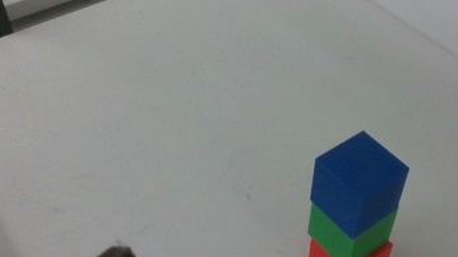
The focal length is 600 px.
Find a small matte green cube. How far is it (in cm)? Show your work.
Pixel: (349, 251)
Opposite edges: (312, 236), (386, 242)
Size in pixels = sqrt((386 - 312)**2 + (242 - 236)**2) = 74 px
Physical size ~ 6.2 cm
Distance from the camera = focal length * physical size / size in pixels = 600 * 6.2 / 74 = 50.3 cm
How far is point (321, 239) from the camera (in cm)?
49.9
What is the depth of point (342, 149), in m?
0.451
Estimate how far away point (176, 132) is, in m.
0.652
